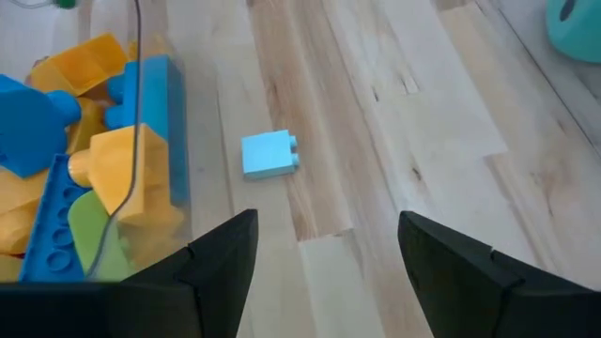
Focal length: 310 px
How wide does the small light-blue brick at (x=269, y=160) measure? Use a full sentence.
From the image, the width of the small light-blue brick at (x=269, y=160) is estimated at 4.0 cm.
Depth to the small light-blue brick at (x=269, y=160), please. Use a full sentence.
Along the camera's viewing axis, the small light-blue brick at (x=269, y=160) is 24.1 cm out.
